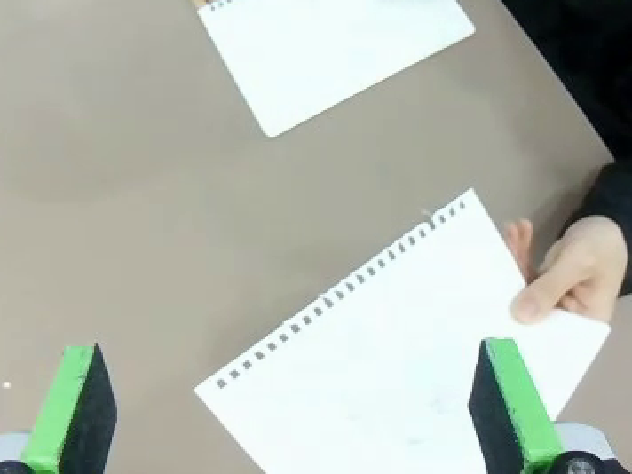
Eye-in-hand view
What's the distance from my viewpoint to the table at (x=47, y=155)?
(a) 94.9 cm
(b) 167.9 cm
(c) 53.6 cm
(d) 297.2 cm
c
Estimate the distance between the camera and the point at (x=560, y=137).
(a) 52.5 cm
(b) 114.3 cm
a
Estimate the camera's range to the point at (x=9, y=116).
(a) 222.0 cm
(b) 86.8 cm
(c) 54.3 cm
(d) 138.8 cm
c
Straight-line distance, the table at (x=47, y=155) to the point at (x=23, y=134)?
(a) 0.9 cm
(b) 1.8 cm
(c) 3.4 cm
c
